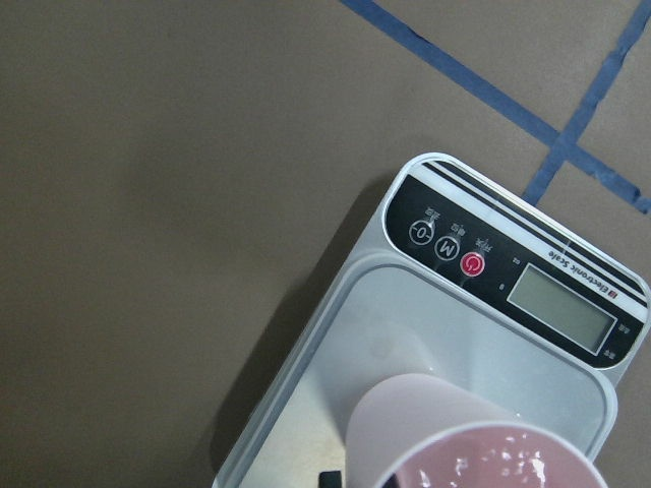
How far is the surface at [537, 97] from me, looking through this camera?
around 24.4 cm
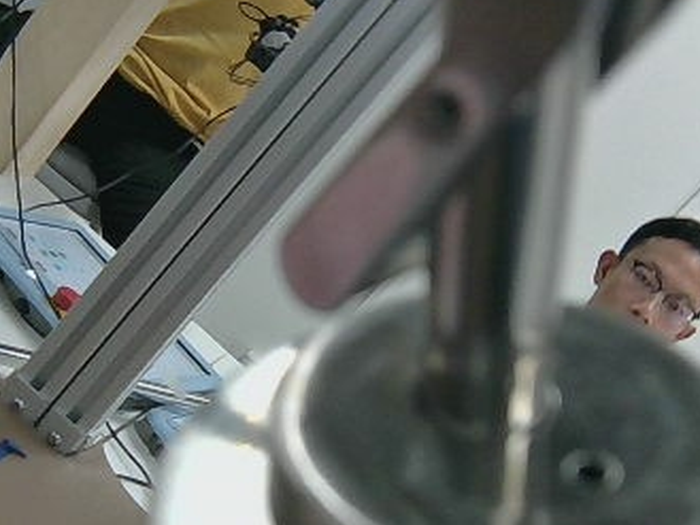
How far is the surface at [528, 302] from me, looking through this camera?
around 12.9 cm
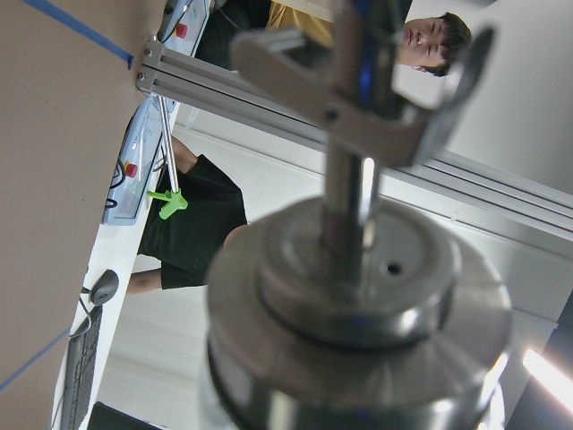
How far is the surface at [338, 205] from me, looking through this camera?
around 12.7 cm
